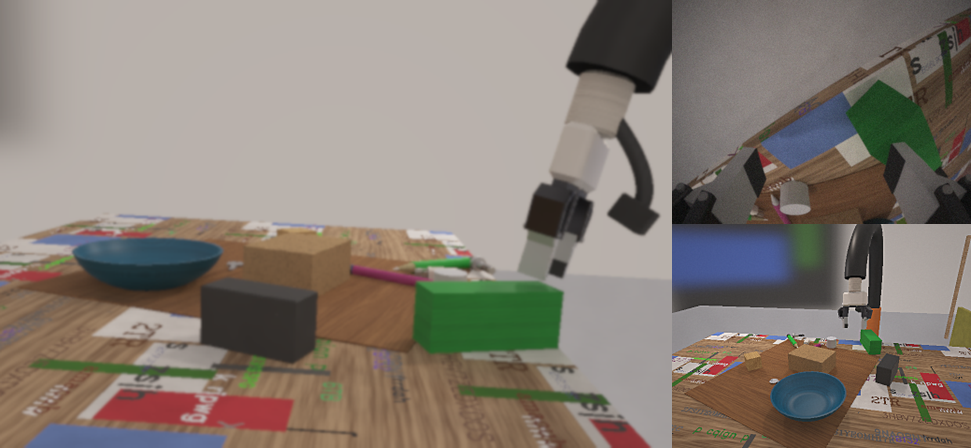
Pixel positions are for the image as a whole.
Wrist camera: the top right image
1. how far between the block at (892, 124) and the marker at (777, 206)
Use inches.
7.0 in
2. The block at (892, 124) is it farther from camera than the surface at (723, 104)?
Nope
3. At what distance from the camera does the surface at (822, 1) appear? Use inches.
29.0 in
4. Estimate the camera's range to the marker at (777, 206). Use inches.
6.2 in
